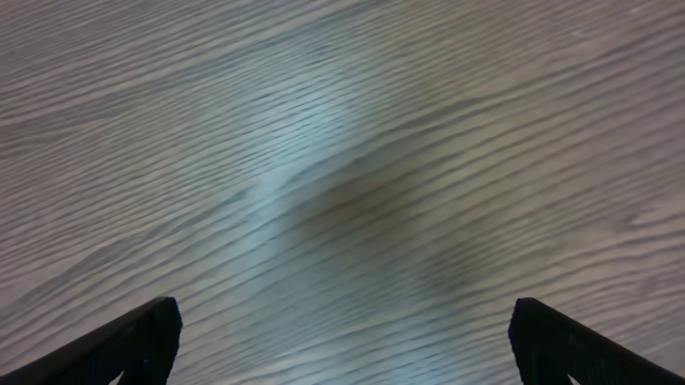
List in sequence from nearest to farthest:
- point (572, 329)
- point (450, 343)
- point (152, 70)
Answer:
point (572, 329) → point (152, 70) → point (450, 343)

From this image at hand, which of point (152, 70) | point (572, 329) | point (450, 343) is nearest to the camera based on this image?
point (572, 329)

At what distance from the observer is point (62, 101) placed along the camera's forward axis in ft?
0.766

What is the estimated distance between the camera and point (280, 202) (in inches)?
9.51

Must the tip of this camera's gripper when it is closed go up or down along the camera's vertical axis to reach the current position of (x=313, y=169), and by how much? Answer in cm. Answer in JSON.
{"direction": "up", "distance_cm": 5.0}

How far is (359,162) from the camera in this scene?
9.43 inches

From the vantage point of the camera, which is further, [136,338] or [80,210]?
[80,210]

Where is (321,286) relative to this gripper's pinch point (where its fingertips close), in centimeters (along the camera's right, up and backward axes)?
(-1.2, -3.3, -15.3)

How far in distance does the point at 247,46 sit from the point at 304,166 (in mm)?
89

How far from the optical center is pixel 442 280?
248mm

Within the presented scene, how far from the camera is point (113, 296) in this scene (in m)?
0.247

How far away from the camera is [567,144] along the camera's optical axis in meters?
0.240

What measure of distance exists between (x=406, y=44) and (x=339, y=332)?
207 millimetres

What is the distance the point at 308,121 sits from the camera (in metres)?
0.237

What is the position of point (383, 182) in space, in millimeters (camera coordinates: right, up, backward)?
(31, 6, -241)

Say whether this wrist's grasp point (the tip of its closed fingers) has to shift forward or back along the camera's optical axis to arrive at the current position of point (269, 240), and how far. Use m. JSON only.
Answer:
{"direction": "forward", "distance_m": 0.149}

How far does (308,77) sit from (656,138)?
9.71 inches

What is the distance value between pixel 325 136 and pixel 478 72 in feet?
0.370

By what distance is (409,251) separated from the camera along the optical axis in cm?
24.6

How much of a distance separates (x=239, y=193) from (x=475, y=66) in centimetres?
18.3

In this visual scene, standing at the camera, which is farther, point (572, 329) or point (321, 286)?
point (321, 286)

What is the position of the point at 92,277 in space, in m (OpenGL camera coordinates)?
(-0.176, -0.062, -0.245)

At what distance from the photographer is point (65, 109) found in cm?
23.4

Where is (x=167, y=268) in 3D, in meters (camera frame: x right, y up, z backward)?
(-0.122, -0.055, -0.245)

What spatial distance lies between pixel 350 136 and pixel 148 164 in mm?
141

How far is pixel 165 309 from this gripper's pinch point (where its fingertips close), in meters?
0.045

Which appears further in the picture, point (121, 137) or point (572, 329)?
point (121, 137)
